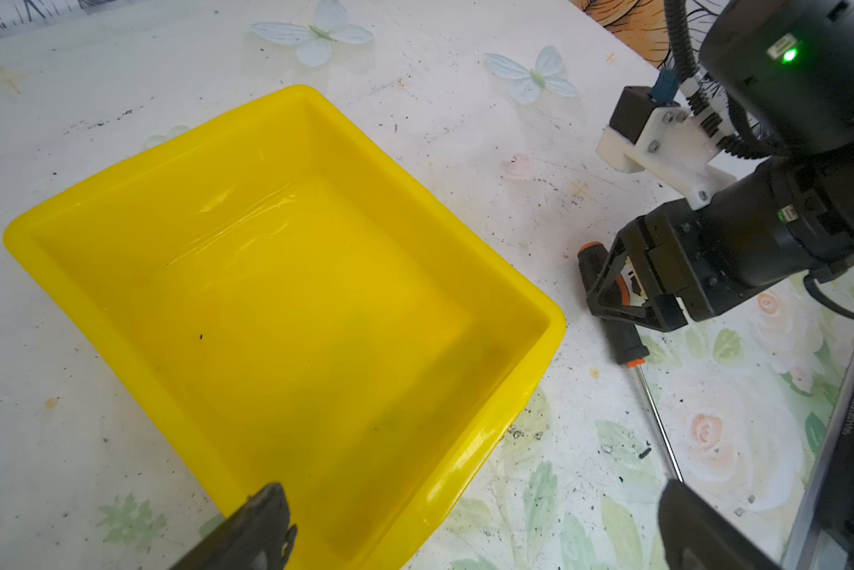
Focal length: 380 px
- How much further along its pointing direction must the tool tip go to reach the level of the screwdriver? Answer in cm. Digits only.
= 18
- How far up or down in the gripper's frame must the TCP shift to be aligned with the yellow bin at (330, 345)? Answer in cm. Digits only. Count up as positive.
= -6
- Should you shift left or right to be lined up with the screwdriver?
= right
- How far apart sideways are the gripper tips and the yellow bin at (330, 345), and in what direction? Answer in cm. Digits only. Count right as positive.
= -10
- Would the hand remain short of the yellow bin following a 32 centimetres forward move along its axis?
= no
